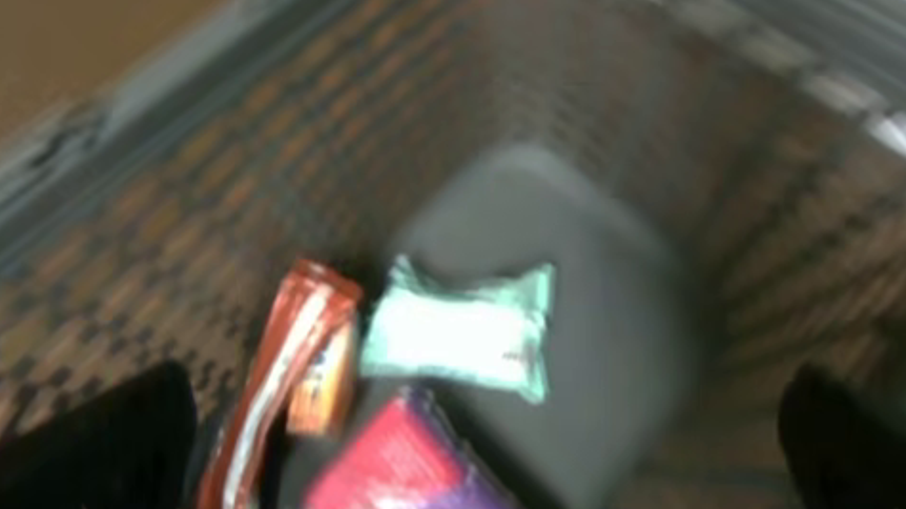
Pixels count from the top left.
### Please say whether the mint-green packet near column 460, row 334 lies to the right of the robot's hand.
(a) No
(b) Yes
a

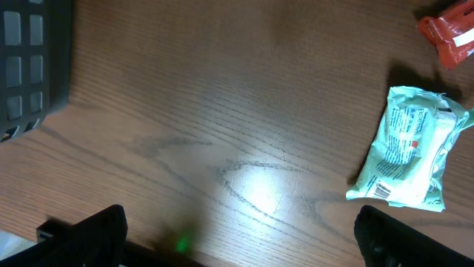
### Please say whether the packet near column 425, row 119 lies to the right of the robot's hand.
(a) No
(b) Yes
b

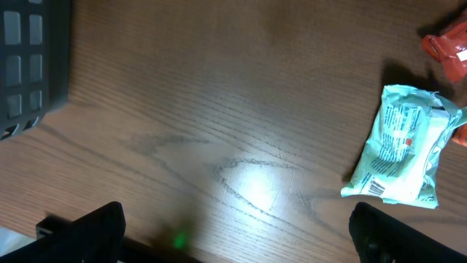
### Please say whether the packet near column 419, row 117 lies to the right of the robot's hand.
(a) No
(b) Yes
b

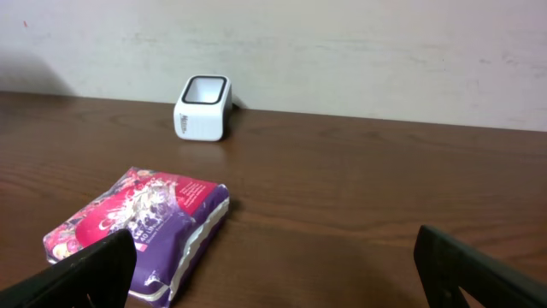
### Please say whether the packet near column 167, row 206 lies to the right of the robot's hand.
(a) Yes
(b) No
b

